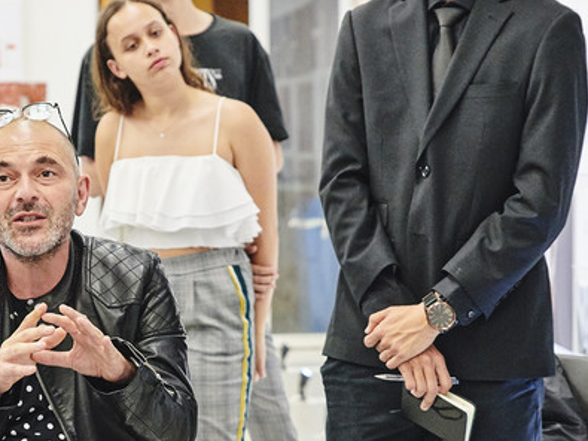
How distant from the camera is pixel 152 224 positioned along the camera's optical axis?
311 centimetres

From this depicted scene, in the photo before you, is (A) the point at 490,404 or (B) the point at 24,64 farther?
(B) the point at 24,64

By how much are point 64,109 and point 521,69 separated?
20.1 ft

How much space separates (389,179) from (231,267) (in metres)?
0.72

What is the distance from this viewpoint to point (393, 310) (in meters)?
2.46

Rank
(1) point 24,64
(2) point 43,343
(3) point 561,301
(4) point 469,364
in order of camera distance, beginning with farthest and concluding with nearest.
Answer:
(1) point 24,64, (3) point 561,301, (4) point 469,364, (2) point 43,343

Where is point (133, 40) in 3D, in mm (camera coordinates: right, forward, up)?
(-394, 3194, 439)

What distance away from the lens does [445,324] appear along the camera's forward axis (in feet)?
7.94

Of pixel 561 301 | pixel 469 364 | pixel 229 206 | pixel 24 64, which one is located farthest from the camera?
pixel 24 64

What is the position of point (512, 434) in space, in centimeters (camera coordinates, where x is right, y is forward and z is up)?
(41, 248, -40)

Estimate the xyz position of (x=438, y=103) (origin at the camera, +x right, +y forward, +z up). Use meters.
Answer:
(0.27, 2.49, 0.22)

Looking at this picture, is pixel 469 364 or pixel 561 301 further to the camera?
pixel 561 301

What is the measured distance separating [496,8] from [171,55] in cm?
96

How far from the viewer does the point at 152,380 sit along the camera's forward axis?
2.28 metres

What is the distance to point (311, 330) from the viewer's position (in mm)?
9097

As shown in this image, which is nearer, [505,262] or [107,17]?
[505,262]

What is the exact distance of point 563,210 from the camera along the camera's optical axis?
2475mm

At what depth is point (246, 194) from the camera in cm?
321

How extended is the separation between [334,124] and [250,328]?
0.78m

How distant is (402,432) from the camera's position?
2.54m

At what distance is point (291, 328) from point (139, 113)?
233 inches

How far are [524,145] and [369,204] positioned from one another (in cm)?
32

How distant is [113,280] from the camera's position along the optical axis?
2.43 metres
